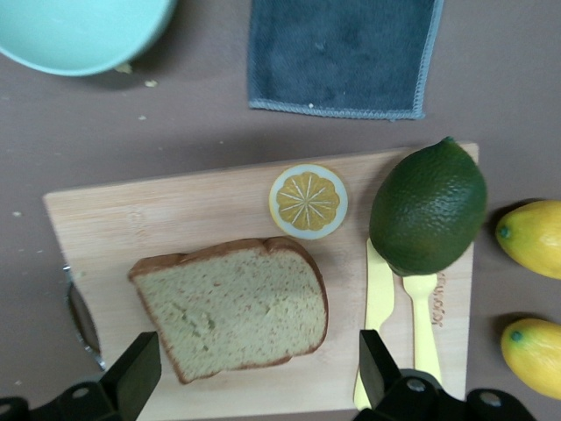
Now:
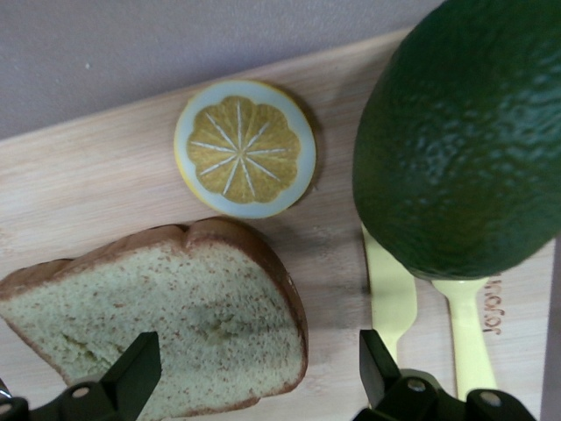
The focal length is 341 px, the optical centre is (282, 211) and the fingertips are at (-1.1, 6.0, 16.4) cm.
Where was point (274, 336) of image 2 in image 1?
[309, 312]
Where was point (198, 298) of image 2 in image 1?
[268, 284]
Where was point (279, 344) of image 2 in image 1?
[312, 317]
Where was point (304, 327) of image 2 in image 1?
[327, 308]
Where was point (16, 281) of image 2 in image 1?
[153, 264]
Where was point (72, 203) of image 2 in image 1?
[195, 219]
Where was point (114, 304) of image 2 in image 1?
[214, 284]
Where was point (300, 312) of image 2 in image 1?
[326, 298]
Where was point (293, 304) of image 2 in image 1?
[324, 292]
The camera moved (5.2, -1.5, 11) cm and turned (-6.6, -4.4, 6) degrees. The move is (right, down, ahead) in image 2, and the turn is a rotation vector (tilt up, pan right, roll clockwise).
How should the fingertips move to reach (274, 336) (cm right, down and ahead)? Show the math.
Same point in image 1: (309, 312)
Lens distortion: small
Corrected for the turn = (309, 312) rotated by (6.6, 4.4, -6) degrees = (343, 267)
Parallax in x = 343 - 274 = 69 px
Pixels from centre = 343 - 282 = 61 px
Depth = (focal length · move right - pixels from centre · move ahead) / parallax = (341 · 5.2 - 61 · 11) / 69 = (1773.2 - 671) / 69 = 1102.2 / 69 = 16.0 cm
Right of the camera = (x - centre x) · depth / focal length = (274 - 282) · 16.0 / 341 = -0.4 cm
Down from the camera = (y - centre y) · depth / focal length = (336 - 211) · 16.0 / 341 = 5.9 cm
Offset = (right, down, depth) - fingertips = (-0.4, 5.9, 16.0) - (-1.1, 6.0, 16.4) = (0.7, -0.1, -0.4) cm
If I closed now, would that point be between the fingertips? yes
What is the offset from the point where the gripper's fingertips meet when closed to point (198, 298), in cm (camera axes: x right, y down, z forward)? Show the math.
Same point in image 1: (268, 284)
Lens distortion: small
Corrected for the turn = (268, 284) rotated by (6.6, 4.4, -6) degrees = (300, 243)
Parallax in x = 300 - 198 = 102 px
Pixels from centre = 300 - 282 = 18 px
Depth = (focal length · move right - pixels from centre · move ahead) / parallax = (341 · 5.2 - 18 · 11) / 102 = (1773.2 - 198) / 102 = 1575.2 / 102 = 15.4 cm
Right of the camera = (x - centre x) · depth / focal length = (198 - 282) · 15.4 / 341 = -3.8 cm
Down from the camera = (y - centre y) · depth / focal length = (298 - 211) · 15.4 / 341 = 3.9 cm
Offset = (right, down, depth) - fingertips = (-3.8, 3.9, 15.4) - (-1.1, 6.0, 16.4) = (-2.7, -2.1, -1.0) cm
If I closed now, would that point be between the fingertips? no
